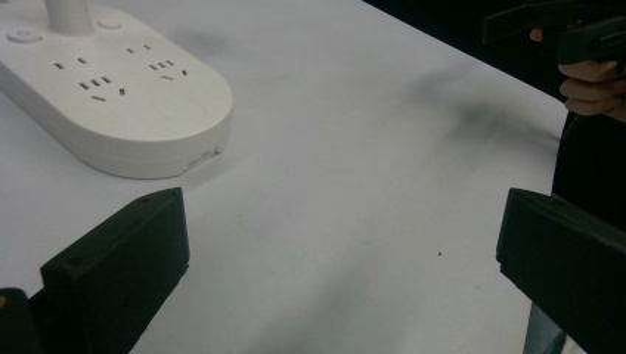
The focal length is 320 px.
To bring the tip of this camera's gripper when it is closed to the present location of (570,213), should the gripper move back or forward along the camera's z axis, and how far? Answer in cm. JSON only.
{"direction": "back", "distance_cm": 4.1}

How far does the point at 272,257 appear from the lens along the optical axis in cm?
17.5

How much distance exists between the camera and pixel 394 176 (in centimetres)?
25.3

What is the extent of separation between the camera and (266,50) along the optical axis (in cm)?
33.9

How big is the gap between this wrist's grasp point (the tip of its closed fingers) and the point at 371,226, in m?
0.104

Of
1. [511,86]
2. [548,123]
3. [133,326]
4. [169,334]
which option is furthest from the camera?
[511,86]

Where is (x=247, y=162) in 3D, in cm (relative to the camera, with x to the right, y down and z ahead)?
(-4.5, -1.0, 21.9)

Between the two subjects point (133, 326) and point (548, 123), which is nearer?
point (133, 326)

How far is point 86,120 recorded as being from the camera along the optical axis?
0.166 metres

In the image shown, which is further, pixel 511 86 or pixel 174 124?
pixel 511 86

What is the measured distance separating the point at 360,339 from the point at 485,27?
0.312 meters

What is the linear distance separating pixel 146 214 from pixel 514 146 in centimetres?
37.8

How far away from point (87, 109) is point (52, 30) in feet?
0.275

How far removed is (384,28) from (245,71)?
29.1 cm

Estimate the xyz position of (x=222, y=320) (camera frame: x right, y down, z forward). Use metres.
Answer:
(-0.042, 0.066, 0.146)

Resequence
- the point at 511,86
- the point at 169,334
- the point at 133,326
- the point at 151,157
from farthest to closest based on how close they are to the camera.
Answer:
the point at 511,86 > the point at 151,157 > the point at 169,334 > the point at 133,326

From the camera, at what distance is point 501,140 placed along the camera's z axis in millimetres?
346

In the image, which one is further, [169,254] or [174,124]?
[174,124]

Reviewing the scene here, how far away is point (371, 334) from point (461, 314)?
0.059m

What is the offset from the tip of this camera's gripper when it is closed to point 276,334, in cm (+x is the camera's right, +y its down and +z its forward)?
(-2.6, 6.6, 3.5)

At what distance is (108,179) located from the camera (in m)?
0.180

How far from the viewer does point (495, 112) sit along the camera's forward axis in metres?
0.393

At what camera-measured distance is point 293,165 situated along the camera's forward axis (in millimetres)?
230

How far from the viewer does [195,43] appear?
30.9 cm

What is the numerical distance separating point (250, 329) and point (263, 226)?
5.8cm

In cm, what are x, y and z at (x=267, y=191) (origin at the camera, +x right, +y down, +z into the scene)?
(-2.9, 0.9, 20.7)

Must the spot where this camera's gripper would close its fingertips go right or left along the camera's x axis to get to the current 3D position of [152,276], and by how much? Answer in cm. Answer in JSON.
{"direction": "left", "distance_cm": 4.5}
